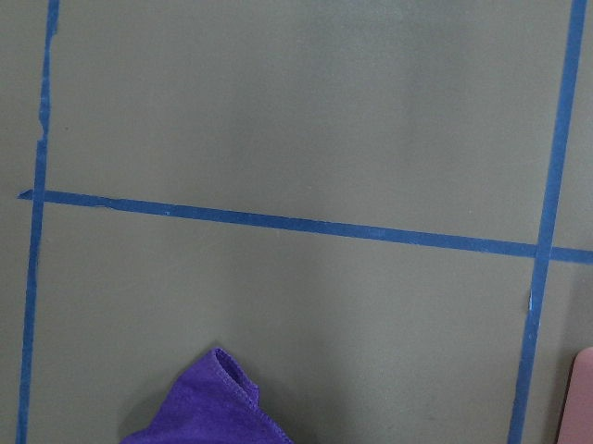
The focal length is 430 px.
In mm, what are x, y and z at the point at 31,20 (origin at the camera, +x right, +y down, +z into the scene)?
(-218, -164, 349)

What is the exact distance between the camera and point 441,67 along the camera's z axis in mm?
316

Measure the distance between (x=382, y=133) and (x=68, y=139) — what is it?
0.25 meters

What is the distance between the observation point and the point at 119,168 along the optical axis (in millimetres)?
347

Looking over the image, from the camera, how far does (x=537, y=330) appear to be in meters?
0.32

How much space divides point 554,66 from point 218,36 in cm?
25.0

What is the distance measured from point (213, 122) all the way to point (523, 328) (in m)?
0.28

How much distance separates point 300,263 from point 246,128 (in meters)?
0.11

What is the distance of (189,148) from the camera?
34.0cm

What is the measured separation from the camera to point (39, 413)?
1.203 ft

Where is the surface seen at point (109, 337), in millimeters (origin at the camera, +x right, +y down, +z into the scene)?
(-156, 97, 356)

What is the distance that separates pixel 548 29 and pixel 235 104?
23.4 centimetres

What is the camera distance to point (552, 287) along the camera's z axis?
31.6 cm

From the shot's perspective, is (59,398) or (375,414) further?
(59,398)

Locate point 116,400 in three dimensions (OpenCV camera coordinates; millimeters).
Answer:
(-152, 151, 359)

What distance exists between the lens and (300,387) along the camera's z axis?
1.121 ft

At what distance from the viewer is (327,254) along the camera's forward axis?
33.3 cm

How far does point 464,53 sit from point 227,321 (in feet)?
0.90

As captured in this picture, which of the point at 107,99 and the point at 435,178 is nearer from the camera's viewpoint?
the point at 435,178

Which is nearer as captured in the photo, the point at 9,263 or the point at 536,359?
the point at 536,359

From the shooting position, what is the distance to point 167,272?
348 mm
